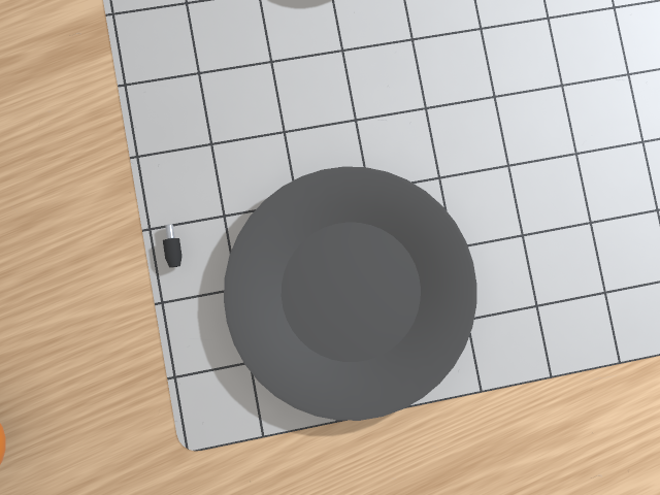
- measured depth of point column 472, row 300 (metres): 0.423
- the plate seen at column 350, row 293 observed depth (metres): 0.436
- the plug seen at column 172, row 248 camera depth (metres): 0.430
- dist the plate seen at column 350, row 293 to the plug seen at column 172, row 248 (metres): 0.134
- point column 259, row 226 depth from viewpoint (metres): 0.428
